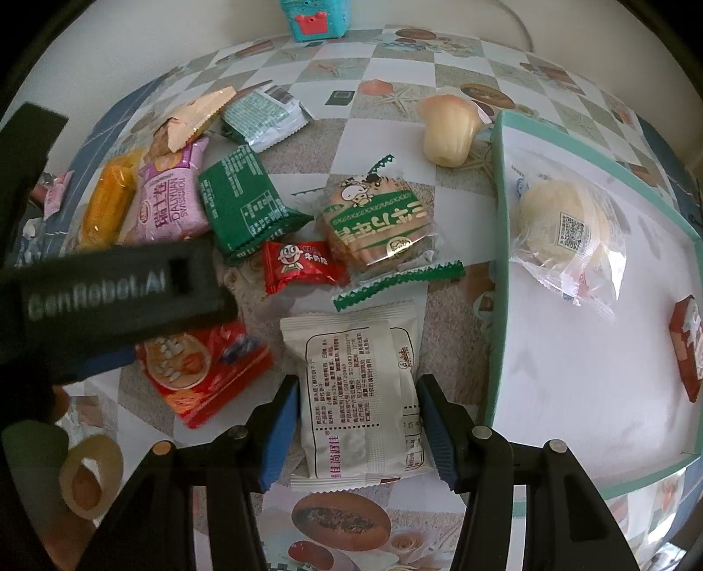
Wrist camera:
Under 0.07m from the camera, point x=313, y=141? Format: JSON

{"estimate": false}

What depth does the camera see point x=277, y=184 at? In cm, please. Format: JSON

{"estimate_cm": 15.9}

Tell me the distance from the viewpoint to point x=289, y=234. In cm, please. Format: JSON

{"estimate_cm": 14.3}

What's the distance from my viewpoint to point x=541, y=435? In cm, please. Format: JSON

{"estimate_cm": 11.0}

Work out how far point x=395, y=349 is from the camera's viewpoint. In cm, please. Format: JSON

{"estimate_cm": 11.4}

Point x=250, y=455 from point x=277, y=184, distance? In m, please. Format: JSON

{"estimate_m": 0.156}

